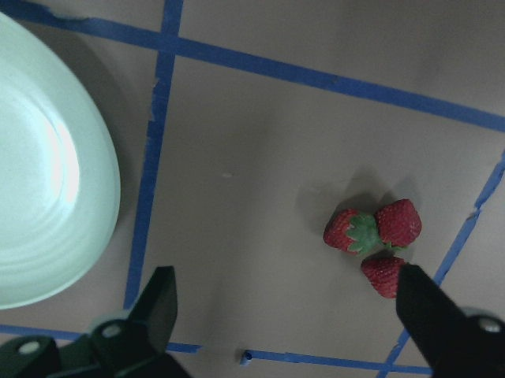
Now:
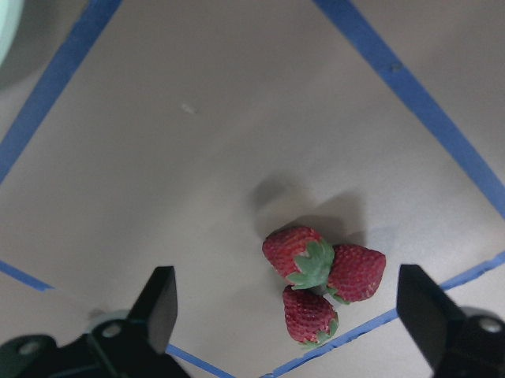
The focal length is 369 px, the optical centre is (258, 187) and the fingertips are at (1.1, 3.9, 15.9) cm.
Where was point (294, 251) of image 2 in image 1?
[343, 229]
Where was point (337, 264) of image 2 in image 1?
[380, 224]
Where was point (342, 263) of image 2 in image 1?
[383, 221]
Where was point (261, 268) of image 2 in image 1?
[335, 257]
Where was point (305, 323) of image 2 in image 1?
[387, 280]
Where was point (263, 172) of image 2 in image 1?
[295, 189]
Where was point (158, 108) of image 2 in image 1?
[209, 185]
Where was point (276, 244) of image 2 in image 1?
[330, 232]
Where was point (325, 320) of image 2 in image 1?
[398, 269]
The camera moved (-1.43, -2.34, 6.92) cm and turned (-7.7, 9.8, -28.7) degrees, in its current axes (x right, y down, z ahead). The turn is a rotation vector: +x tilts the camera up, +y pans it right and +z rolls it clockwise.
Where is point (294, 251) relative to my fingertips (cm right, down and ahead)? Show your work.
Match in image 1: (343, 229)
Lens distortion: small
Corrected for the turn = (343, 229) rotated by (7.7, -9.8, 28.7) degrees = (263, 200)
Disparity in y = 200 − 251 = -51 px
Pixels from centre = 200 − 187 = 13 px
Depth = (focal length × move down − pixels from centre × move ahead) ÷ disparity = (369 × (-2.34) − 13 × 6.92) ÷ (-51) = (-863.46 − 89.96) ÷ (-51) = -953.42 ÷ (-51) = 18.7 cm
Right of the camera = (x − centre x) × depth ÷ focal length = (294 − 258) × 18.7 ÷ 369 = 1.8 cm
Down from the camera = (y − centre y) × depth ÷ focal length = (251 − 187) × 18.7 ÷ 369 = 3.2 cm
Offset = (right, down, depth) − fingertips = (1.8, 3.2, 18.7) − (1.1, 3.9, 15.9) = (0.7, -0.7, 2.8) cm
Would closing now pinch that exact spot? no
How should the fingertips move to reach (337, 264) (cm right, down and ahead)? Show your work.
Match in image 1: (380, 224)
Lens distortion: small
Corrected for the turn = (380, 224) rotated by (7.7, -9.8, 28.7) degrees = (295, 212)
Disparity in y = 212 − 264 = -52 px
Pixels from centre = 212 − 187 = 25 px
Depth = (focal length × move down − pixels from centre × move ahead) ÷ disparity = (369 × (-2.34) − 25 × 6.92) ÷ (-52) = (-863.46 − 173) ÷ (-52) = -1036.46 ÷ (-52) = 19.9 cm
Right of the camera = (x − centre x) × depth ÷ focal length = (337 − 258) × 19.9 ÷ 369 = 4.3 cm
Down from the camera = (y − centre y) × depth ÷ focal length = (264 − 187) × 19.9 ÷ 369 = 4.2 cm
Offset = (right, down, depth) − fingertips = (4.3, 4.2, 19.9) − (1.1, 3.9, 15.9) = (3.2, 0.3, 4.0) cm
Would closing now pinch that exact spot? no
